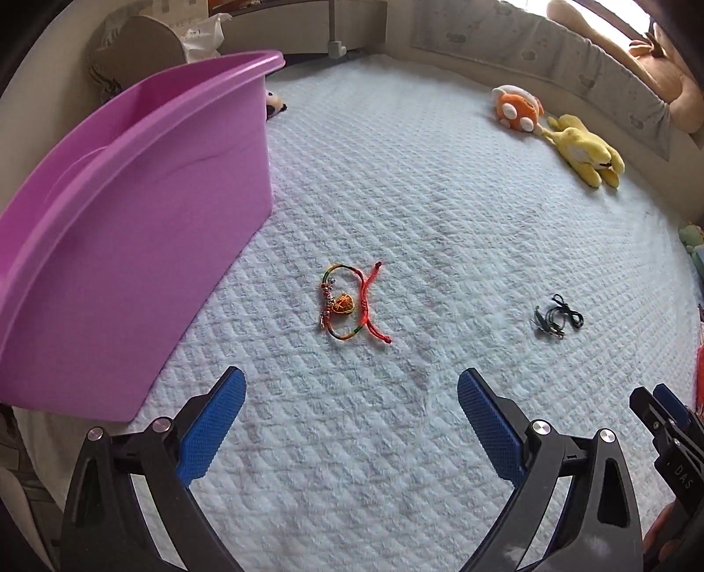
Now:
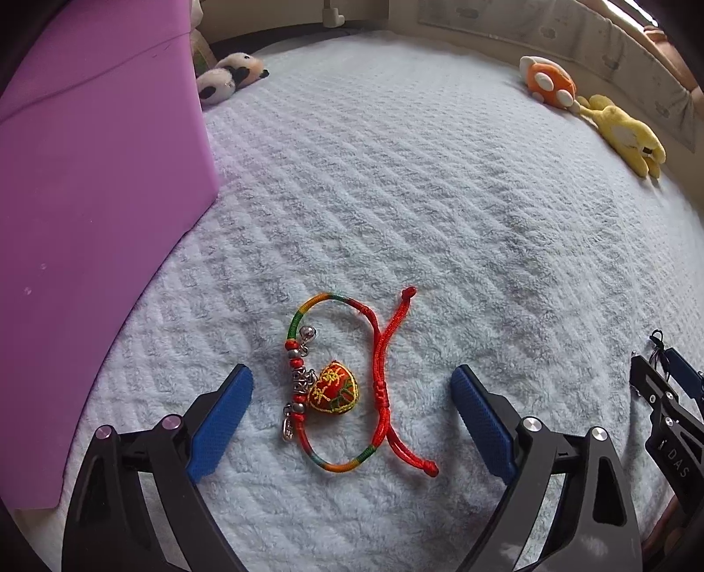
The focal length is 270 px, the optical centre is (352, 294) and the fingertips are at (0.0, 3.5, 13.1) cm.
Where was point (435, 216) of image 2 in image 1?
[396, 227]
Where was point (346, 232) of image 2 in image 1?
[349, 236]
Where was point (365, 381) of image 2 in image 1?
[357, 303]
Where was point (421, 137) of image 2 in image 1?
[395, 175]
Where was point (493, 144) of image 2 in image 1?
[442, 178]
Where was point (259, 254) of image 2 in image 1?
[304, 245]
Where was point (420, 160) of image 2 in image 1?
[392, 193]
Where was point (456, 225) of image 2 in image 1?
[407, 232]
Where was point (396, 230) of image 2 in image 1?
[374, 235]
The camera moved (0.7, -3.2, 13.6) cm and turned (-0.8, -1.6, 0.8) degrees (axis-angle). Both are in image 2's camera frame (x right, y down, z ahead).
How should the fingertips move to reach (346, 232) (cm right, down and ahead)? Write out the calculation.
Match in image 1: (349, 236)
Lens distortion: small
With the camera's turn undone = (349, 236) rotated by (0.8, 1.6, -0.8) degrees = (356, 232)
Parallax in x = 356 − 346 = 10 px
Pixels from centre = 356 − 352 = 4 px
Depth = (focal length × move right − pixels from centre × move ahead) ÷ parallax = (270 × 0.7 − 4 × 13.6) ÷ 10 = (189 − 54.4) ÷ 10 = 134.6 ÷ 10 = 13.5 cm
Right of the camera = (x − centre x) × depth ÷ focal length = (346 − 352) × 13.5 ÷ 270 = -0.3 cm
Down from the camera = (y − centre y) × depth ÷ focal length = (232 − 294) × 13.5 ÷ 270 = -3.1 cm
From the fingertips = (right, down, depth) − fingertips = (-0.3, -3.1, 13.5) − (0.0, 3.5, 13.1) = (-0.3, -6.6, 0.4) cm
Between the fingers? no
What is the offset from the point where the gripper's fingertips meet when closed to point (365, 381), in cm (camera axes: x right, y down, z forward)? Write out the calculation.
Match in image 1: (357, 303)
Lens distortion: small
With the camera's turn undone = (357, 303) rotated by (0.8, 1.6, -0.8) degrees = (365, 299)
Parallax in y = 299 − 381 = -82 px
Pixels from centre = 299 − 294 = 5 px
Depth = (focal length × move down − pixels from centre × move ahead) ÷ parallax = (270 × (-3.2) − 5 × 13.6) ÷ (-82) = (-864 − 68) ÷ (-82) = -932 ÷ (-82) = 11.4 cm
Right of the camera = (x − centre x) × depth ÷ focal length = (365 − 352) × 11.4 ÷ 270 = 0.5 cm
Down from the camera = (y − centre y) × depth ÷ focal length = (381 − 294) × 11.4 ÷ 270 = 3.7 cm
From the fingertips = (right, down, depth) − fingertips = (0.5, 3.7, 11.4) − (0.0, 3.5, 13.1) = (0.5, 0.2, -1.7) cm
Between the fingers? yes
